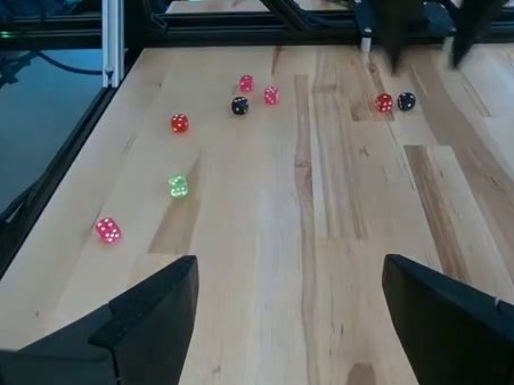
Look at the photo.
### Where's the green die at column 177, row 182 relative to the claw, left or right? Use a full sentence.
Relative to the gripper, the green die at column 177, row 182 is on the left.

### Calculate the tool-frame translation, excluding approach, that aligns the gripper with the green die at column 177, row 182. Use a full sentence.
To line the gripper up with the green die at column 177, row 182 in its own frame, it should move 82 mm left and 37 mm down.

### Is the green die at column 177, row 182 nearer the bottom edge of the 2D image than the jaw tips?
No.

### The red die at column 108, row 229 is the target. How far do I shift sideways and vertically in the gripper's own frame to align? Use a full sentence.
The sideways and vertical offset from the gripper's axis to the red die at column 108, row 229 is 126 mm left and 60 mm down.

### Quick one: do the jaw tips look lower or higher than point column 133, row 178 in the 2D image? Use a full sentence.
In the 2D image, the jaw tips appear lower than point column 133, row 178.

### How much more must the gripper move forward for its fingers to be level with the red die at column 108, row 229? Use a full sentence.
Only counting the approach direction, the red die at column 108, row 229 is forward of the fingertip plane by 157 mm.

